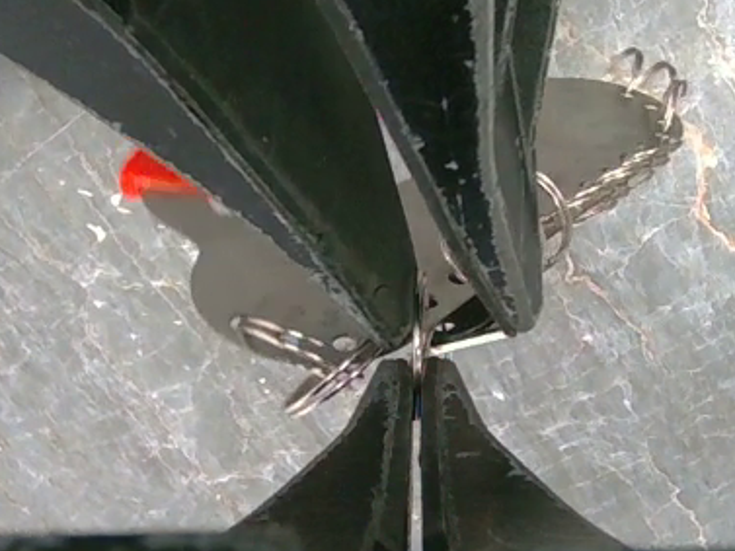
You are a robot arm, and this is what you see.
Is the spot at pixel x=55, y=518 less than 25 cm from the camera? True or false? false
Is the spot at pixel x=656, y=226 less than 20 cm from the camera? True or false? false
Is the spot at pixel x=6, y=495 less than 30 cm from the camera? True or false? false
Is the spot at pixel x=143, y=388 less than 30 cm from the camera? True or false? false
